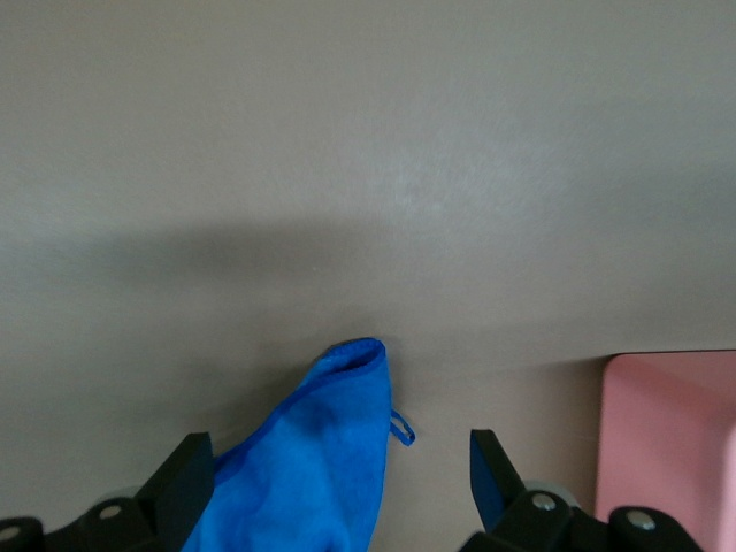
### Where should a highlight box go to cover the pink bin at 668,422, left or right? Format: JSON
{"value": "right"}

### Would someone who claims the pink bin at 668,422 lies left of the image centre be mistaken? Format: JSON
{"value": "yes"}

